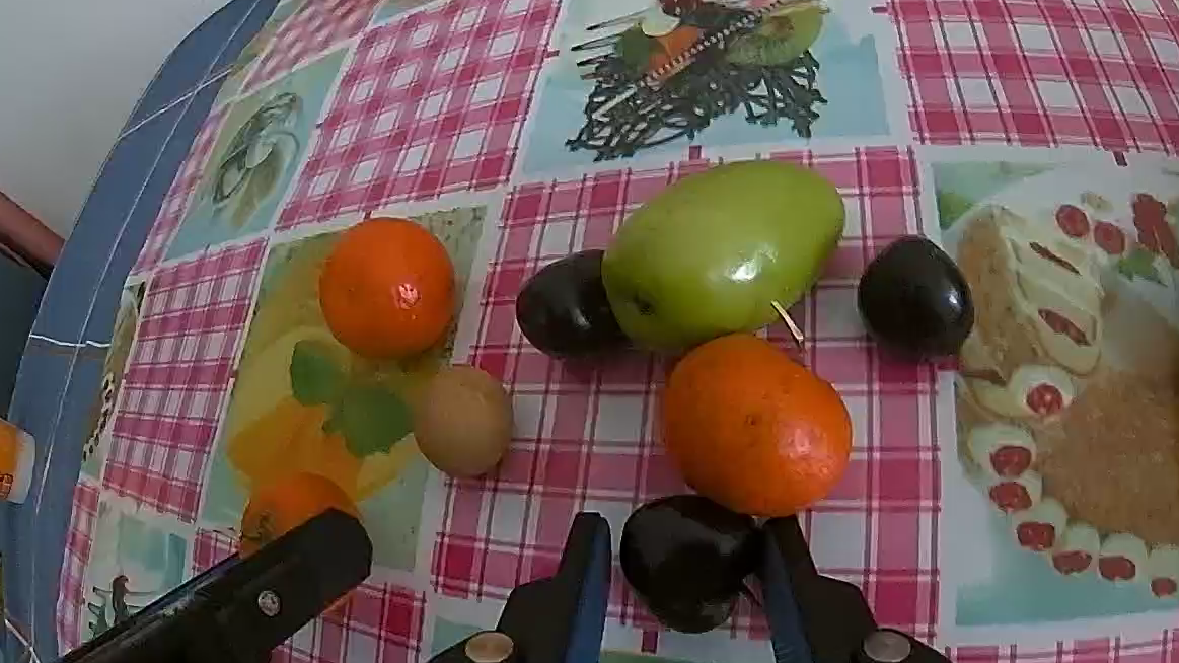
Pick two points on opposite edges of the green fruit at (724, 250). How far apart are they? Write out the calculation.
Actual span ≈ 5.6 cm
Endpoints: (606, 290), (844, 211)
Apparent span = sqrt((844 - 606)^2 + (290 - 211)^2) = 251 px
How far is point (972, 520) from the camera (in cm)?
12.0
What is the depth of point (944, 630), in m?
0.113
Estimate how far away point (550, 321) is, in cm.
13.9
